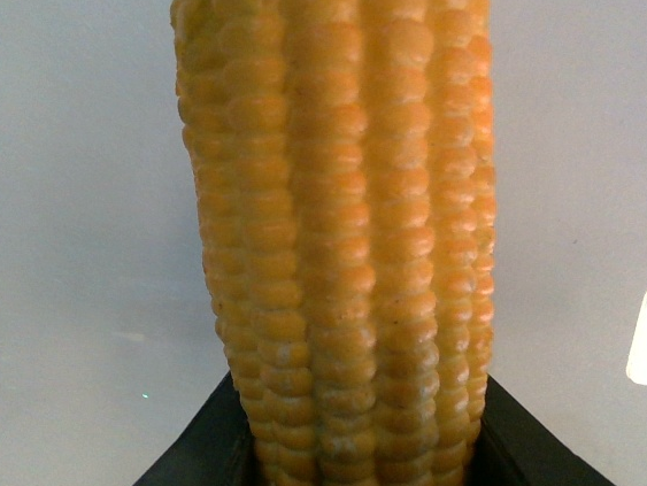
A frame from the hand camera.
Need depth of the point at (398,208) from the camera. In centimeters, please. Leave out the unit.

5.8

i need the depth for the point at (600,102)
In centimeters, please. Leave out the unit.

14.7

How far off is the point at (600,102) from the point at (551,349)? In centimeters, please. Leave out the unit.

8.3

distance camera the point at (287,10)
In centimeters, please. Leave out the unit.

5.4

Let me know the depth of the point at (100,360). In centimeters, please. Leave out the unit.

16.3

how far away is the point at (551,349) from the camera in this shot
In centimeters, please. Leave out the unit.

15.5

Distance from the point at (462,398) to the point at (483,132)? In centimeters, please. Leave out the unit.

3.7

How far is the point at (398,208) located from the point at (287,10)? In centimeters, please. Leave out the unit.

2.7

